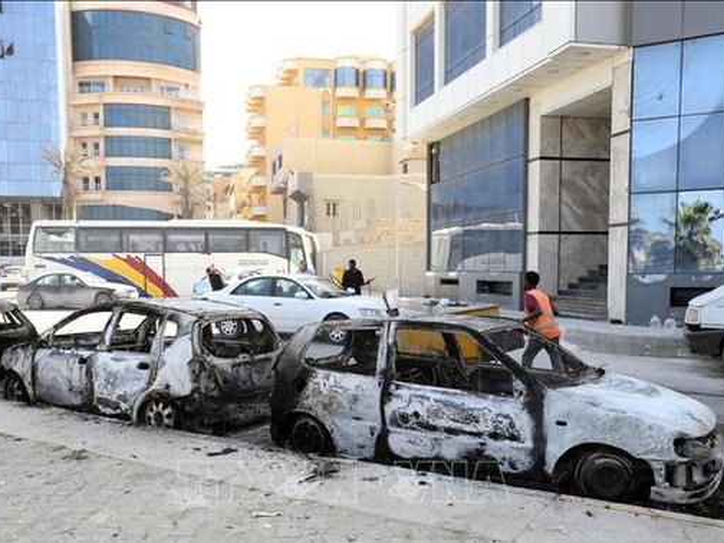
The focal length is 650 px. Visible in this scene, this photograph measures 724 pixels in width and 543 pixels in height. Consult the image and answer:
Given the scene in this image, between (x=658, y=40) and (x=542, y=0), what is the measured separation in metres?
2.88

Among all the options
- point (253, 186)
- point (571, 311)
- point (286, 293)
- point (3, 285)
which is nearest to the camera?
point (286, 293)

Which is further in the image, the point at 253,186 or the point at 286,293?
the point at 253,186

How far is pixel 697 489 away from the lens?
175 inches

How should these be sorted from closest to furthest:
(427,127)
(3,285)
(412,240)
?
(427,127) → (412,240) → (3,285)

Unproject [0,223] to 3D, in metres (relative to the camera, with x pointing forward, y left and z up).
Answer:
(69.04, 39.06, 5.21)

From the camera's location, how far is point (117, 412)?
6.66 meters

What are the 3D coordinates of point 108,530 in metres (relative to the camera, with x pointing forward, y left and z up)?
(3.92, 1.55, -1.59)

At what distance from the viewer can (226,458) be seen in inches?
204

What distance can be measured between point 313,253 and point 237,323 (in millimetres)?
20646

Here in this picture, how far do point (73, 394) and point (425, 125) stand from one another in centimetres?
1792

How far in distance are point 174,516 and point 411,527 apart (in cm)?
151

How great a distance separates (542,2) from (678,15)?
3.02 metres

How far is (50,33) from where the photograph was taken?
69498 millimetres

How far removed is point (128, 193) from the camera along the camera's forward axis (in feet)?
238

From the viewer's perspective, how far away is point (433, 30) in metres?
22.9

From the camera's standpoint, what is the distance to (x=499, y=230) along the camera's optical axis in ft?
65.2

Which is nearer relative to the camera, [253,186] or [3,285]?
[3,285]

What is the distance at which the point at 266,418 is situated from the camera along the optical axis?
21.9 ft

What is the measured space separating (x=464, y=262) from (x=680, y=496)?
1769 centimetres

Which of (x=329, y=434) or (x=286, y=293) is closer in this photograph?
(x=329, y=434)

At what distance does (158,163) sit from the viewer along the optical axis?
74.5m

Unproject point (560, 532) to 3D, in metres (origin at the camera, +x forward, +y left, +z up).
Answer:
(3.89, -1.19, -1.55)
